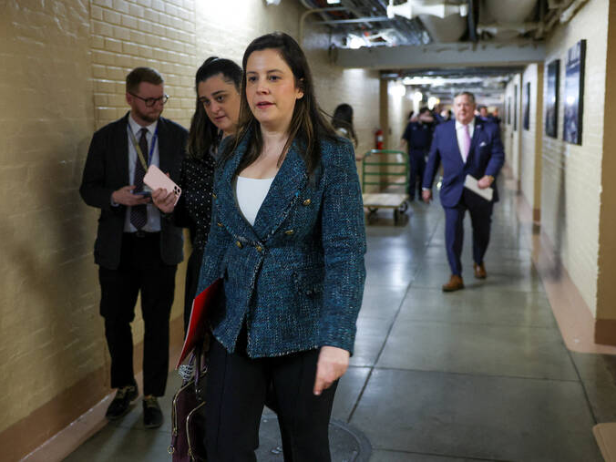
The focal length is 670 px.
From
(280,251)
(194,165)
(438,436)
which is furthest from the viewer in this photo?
(438,436)

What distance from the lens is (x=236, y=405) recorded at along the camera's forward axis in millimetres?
1824

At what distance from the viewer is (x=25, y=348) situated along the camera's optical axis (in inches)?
121

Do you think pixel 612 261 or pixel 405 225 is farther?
pixel 405 225

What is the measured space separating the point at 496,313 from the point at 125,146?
3.32 m

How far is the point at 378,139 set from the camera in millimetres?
14428

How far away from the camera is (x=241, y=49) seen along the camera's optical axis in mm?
5973

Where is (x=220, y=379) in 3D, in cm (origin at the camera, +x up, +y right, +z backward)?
(-41, -25, -186)

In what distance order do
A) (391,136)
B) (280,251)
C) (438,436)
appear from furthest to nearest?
(391,136)
(438,436)
(280,251)

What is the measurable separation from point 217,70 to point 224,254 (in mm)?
1061

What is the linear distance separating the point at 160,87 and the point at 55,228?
0.86 m

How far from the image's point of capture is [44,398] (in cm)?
321

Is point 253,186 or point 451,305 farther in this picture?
point 451,305

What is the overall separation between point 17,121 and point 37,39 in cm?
41

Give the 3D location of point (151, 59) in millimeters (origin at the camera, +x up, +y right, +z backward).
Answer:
(1092, -996, -4251)

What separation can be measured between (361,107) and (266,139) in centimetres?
1084

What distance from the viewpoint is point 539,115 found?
1060cm

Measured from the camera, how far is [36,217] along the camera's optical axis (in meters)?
3.12

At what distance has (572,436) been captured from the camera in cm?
319

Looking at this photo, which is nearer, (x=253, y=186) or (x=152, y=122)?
(x=253, y=186)

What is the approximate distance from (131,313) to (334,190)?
6.54ft

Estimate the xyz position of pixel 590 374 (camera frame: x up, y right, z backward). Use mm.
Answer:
(-854, 1690, -3980)

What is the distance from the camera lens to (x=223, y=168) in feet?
6.43
